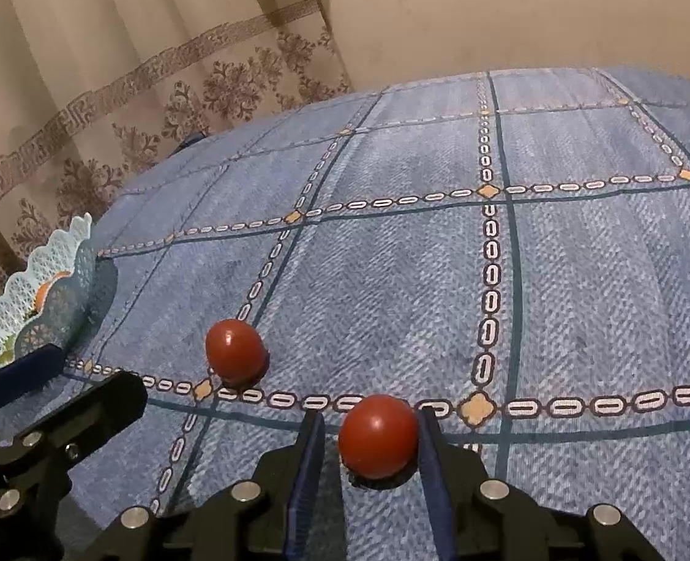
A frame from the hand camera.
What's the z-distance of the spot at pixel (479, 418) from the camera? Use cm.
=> around 11.6 centimeters
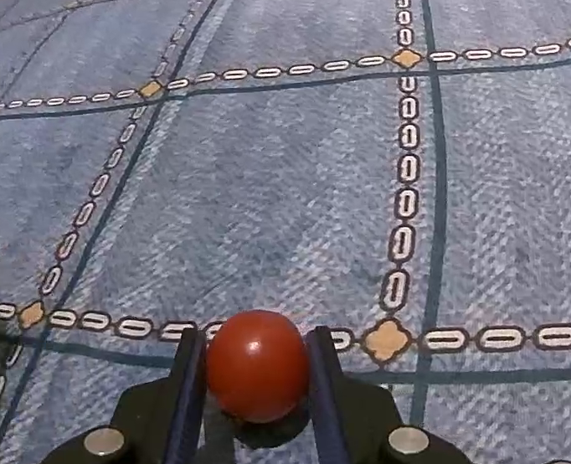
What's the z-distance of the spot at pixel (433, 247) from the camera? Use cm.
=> around 15.2 centimeters
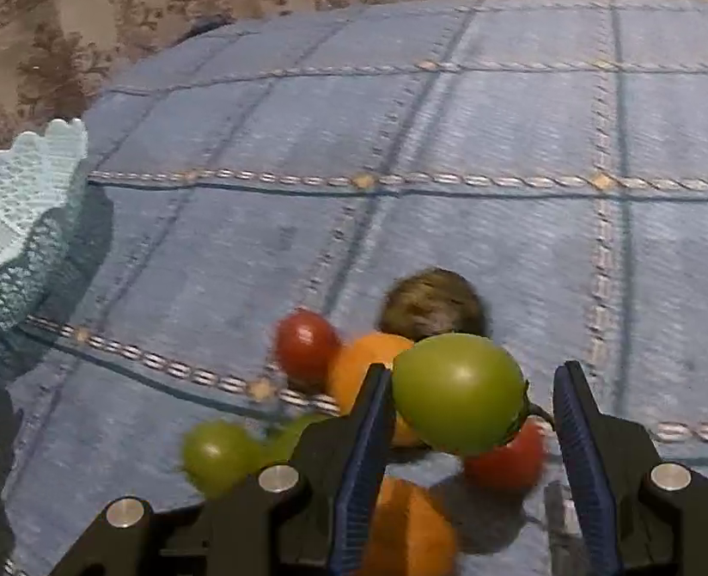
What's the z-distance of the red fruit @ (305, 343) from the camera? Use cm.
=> around 19.9 centimeters
